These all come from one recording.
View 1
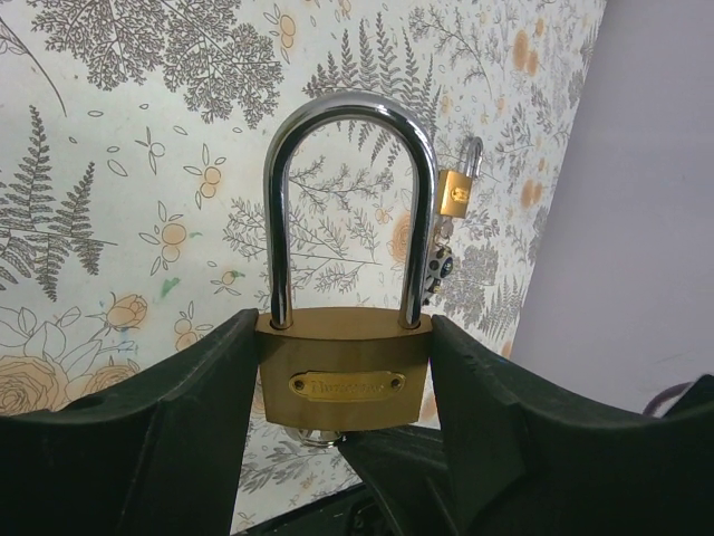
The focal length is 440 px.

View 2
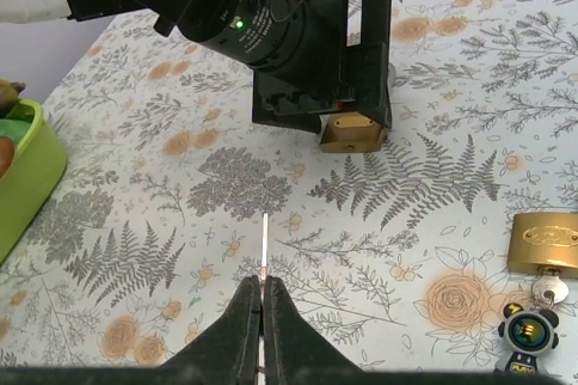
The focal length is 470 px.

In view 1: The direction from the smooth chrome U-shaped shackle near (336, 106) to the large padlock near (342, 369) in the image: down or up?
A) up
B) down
B
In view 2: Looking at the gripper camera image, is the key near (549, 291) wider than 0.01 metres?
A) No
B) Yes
B
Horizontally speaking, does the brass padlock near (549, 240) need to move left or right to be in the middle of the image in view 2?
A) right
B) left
B
